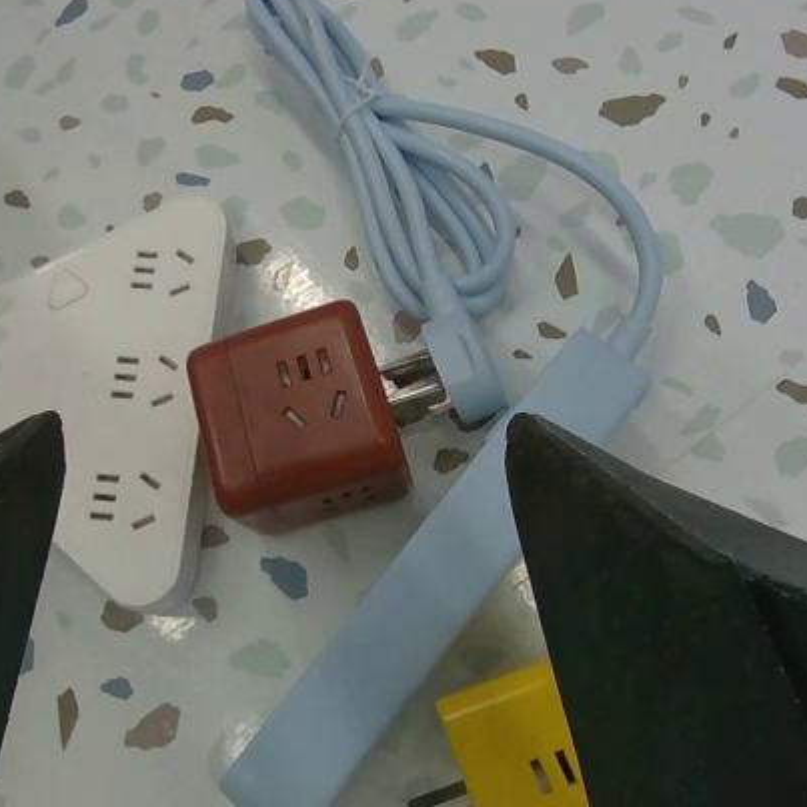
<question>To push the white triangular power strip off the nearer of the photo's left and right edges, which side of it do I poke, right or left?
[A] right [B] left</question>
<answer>A</answer>
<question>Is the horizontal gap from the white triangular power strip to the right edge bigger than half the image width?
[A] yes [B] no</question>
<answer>A</answer>
